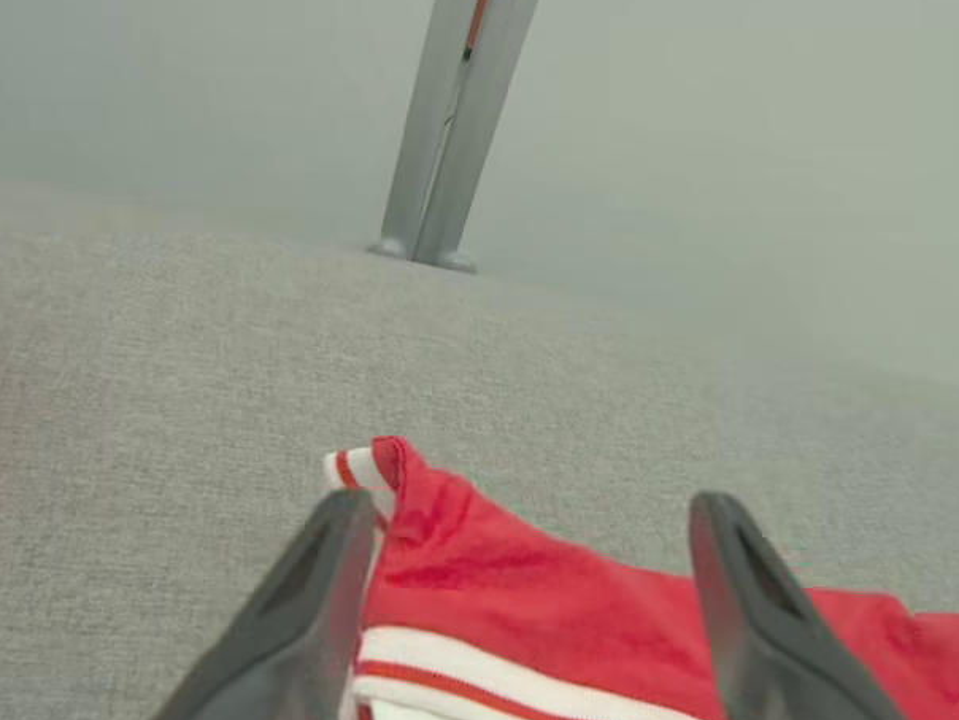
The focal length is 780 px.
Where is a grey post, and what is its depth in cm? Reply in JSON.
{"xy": [462, 86], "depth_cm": 63.4}
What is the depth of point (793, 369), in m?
0.45
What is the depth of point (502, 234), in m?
0.73
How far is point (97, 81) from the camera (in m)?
0.57
